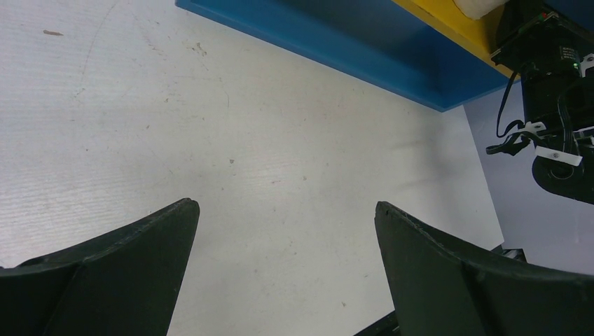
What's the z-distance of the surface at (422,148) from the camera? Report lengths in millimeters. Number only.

530

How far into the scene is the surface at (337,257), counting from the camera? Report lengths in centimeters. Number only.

36.8

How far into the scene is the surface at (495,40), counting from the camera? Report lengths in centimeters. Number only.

41.2

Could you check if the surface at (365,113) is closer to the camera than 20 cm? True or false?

False

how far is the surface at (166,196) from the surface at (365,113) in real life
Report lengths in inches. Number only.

12.3

